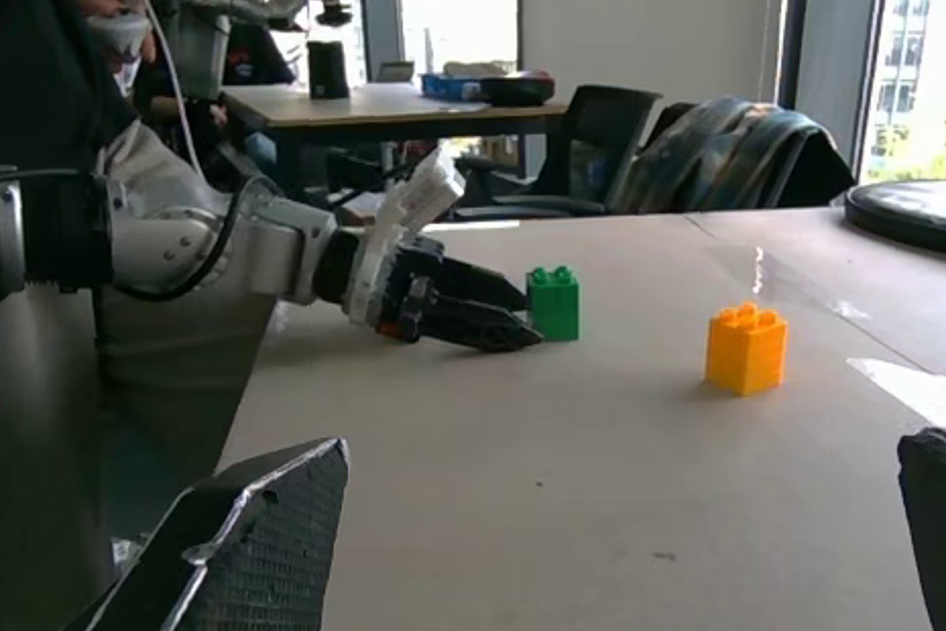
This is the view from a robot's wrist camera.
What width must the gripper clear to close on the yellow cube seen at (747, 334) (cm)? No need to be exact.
4
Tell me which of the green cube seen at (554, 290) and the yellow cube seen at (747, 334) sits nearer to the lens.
yellow cube
